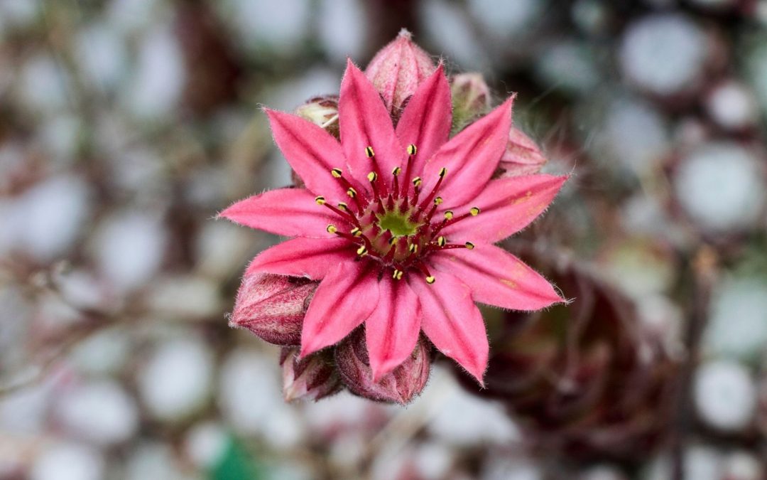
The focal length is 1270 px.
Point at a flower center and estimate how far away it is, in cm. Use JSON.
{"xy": [395, 220], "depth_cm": 8.0}
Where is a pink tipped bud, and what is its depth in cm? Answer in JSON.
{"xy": [390, 382], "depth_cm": 7.2}
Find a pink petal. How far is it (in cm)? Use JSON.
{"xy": [496, 277], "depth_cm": 7.4}
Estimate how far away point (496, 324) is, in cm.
8.3
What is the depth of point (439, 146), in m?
0.077
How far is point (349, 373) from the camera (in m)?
0.073
